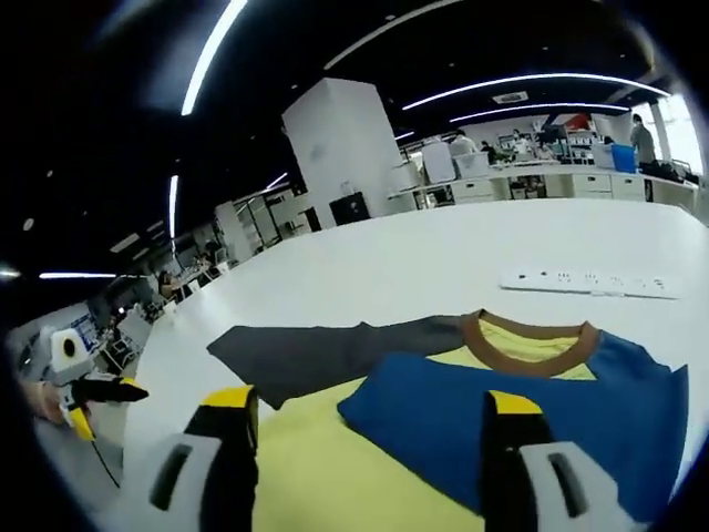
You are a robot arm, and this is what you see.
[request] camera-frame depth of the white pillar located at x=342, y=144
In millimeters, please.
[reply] The white pillar located at x=342, y=144 is at a depth of 2345 millimeters.
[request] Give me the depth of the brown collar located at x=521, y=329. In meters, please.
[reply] The camera sees the brown collar located at x=521, y=329 at a depth of 0.187 meters.
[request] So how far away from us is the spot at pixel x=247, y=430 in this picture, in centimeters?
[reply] From the viewpoint of this photo, the spot at pixel x=247, y=430 is 6.7 centimeters away.
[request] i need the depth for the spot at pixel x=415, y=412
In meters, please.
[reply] Seen from the camera, the spot at pixel x=415, y=412 lies at a depth of 0.153 meters.
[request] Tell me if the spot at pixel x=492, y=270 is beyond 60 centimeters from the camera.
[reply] No
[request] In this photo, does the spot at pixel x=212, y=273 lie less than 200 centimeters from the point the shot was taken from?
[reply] No
